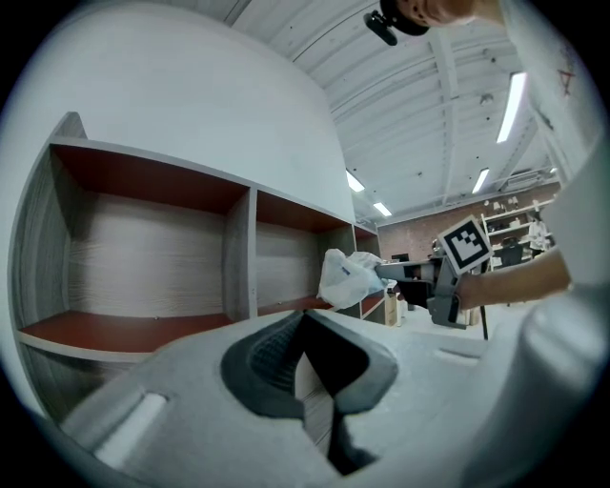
Input: Need depth of the pack located at (344, 277) from the camera. A rough figure will do.
Output: around 8 inches
Input: Please report the distance between the lens and point (401, 263). A rough figure will do.
Output: around 8 inches
Input: Point (355, 209) is how far from the camera? A rough figure will do.
Output: around 165 inches
Input: how far between the pack located at (344, 277) and point (275, 178)
A rough figure will do.
Output: around 14 inches
Input: In this image, is point (428, 194) over 60 inches away from the camera? Reply YES or NO.
Output: YES
Input: Tell me the distance from the camera to point (377, 279). A rough figure will do.
Output: around 10 inches
Input: What is the Euclidean distance between point (303, 184) and point (401, 263)? A rough figure will do.
Output: around 16 inches
Input: When you look at this picture and think about how far things are from the camera, which would you say is nearer, point (275, 178) or point (303, 184)?
Output: point (275, 178)
